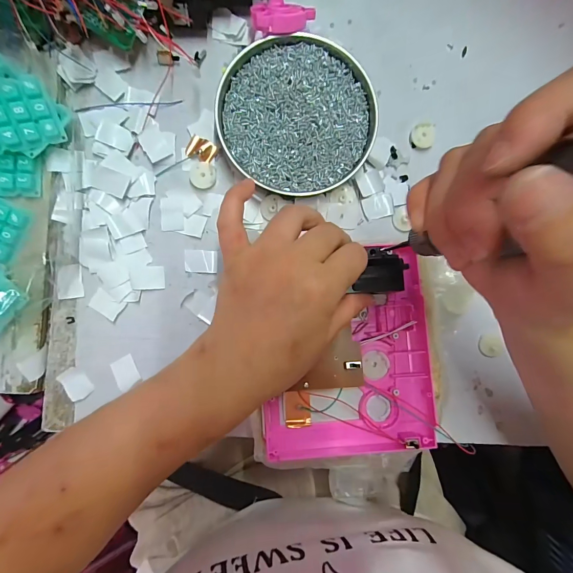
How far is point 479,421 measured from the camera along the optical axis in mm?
311

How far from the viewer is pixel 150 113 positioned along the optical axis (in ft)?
0.943

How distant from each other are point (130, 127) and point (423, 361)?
32.1cm

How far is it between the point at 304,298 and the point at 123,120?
0.792ft

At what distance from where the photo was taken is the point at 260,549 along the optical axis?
20.8 cm

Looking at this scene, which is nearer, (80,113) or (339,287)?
(339,287)

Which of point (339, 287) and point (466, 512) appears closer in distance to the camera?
point (339, 287)

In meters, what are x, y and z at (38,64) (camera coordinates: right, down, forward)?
(-0.212, -0.190, 0.280)

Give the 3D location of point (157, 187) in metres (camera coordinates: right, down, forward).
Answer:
(-0.116, -0.089, 0.293)

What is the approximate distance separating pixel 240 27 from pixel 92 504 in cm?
38.4

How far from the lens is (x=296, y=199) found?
0.958 ft

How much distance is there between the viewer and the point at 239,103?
11.31 inches

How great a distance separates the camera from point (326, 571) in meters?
0.185

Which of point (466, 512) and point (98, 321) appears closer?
point (98, 321)

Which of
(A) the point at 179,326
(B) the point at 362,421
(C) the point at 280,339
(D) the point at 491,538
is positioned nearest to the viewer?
(C) the point at 280,339

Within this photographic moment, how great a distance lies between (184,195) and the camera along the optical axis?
0.969ft

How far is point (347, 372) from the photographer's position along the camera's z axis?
25.8 centimetres

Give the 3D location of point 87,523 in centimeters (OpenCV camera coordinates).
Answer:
(-11.8, 14.0, 19.4)

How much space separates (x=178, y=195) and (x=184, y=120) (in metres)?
0.068

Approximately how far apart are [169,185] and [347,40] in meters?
0.217

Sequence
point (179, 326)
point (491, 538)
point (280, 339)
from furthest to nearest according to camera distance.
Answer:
point (491, 538) → point (179, 326) → point (280, 339)

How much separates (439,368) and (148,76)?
35.8 centimetres

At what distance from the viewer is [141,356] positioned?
290 millimetres
